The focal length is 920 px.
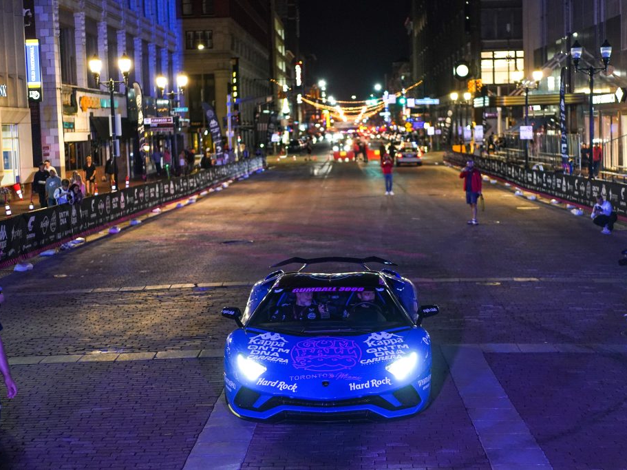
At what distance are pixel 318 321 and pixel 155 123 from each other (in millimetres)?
39776

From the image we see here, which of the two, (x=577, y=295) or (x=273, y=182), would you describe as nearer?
(x=577, y=295)

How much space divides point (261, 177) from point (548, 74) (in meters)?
22.0

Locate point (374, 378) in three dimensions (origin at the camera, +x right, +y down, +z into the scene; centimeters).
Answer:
(52, 124, 795)

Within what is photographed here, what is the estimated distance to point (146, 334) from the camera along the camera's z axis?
12475mm

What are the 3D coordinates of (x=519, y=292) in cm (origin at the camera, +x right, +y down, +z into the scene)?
(338, 95, 1508)

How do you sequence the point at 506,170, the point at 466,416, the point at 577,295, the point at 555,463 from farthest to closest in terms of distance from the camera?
1. the point at 506,170
2. the point at 577,295
3. the point at 466,416
4. the point at 555,463

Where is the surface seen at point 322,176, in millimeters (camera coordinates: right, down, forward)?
(525, -3430, 53872)

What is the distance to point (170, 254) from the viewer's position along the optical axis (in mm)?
21376

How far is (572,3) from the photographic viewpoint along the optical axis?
56977 mm

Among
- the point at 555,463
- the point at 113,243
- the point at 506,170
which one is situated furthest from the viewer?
the point at 506,170

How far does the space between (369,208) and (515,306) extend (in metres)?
17.7

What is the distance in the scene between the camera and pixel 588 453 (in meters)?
7.33

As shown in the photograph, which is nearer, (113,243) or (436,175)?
(113,243)

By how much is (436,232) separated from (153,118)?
1046 inches

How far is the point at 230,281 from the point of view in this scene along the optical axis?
1684 cm

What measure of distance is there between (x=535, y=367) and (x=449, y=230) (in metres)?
14.5

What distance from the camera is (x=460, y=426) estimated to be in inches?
320

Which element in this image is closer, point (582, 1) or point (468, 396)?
point (468, 396)

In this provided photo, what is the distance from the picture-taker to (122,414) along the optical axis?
28.7ft

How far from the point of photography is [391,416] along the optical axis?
8.07 m

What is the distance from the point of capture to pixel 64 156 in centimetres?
4433

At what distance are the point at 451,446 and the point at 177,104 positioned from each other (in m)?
64.2
